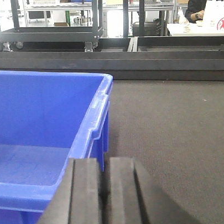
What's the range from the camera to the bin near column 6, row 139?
23.5 in
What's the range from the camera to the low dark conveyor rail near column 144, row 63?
38.9 in
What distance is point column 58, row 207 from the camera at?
3.3 in
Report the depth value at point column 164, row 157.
22.2 in
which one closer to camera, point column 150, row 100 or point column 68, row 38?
point column 150, row 100
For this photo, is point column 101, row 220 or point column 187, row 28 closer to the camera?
point column 101, row 220
